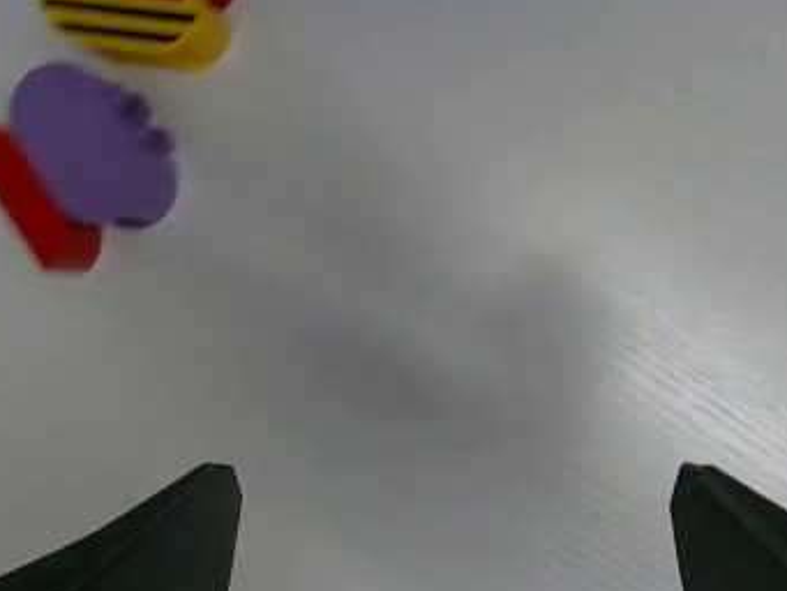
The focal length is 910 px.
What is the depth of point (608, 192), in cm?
34.7
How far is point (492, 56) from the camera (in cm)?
34.7
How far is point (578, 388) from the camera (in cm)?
35.3
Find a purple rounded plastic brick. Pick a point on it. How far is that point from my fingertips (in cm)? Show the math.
Where the fingertips would meet: at (452, 489), depth ≈ 14.9 cm
Purple rounded plastic brick: at (79, 128), depth ≈ 33.0 cm
Ahead = object depth - fingertip depth = 33.0 - 14.9 = 18.1 cm
Right of the fingertips ≈ -14.0 cm
Down from the fingertips ≈ -10.5 cm
Distance = √(ahead² + right² + down²) = √(18.1² + (-14.0)² + (-10.5)²) = 25.2 cm
